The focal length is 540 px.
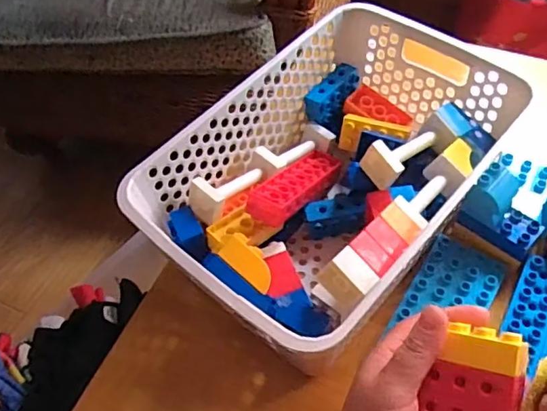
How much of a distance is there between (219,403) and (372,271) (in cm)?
16.4

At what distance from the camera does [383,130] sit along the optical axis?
1.666 feet

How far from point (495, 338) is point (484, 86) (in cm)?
24.7

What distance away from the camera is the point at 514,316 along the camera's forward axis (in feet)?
1.397

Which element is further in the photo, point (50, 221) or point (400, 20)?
point (50, 221)

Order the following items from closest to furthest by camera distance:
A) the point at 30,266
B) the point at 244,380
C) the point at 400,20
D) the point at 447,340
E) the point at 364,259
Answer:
the point at 447,340 < the point at 364,259 < the point at 244,380 < the point at 400,20 < the point at 30,266

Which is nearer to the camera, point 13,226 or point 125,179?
point 125,179

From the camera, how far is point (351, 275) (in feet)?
1.188

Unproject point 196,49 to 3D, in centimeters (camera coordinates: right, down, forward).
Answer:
(-11.9, -24.1, 84.2)

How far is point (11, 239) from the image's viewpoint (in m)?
1.109

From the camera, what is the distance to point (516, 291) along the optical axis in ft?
1.438

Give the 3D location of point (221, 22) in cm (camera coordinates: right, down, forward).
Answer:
(-7.9, -27.7, 82.1)

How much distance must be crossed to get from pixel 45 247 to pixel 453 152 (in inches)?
33.87

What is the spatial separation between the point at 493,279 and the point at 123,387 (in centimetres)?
31.6

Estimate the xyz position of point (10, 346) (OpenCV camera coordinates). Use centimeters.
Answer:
(-32.3, 17.4, 67.2)

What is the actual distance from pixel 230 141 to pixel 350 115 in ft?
0.406

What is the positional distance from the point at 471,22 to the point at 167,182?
96.5cm

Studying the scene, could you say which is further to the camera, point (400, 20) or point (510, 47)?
point (510, 47)

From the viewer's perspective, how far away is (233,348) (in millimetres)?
450

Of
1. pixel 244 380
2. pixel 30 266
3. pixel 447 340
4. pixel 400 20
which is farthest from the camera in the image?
pixel 30 266

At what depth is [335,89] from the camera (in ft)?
1.755

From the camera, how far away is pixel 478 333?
332 millimetres

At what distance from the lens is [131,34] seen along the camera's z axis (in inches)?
32.79
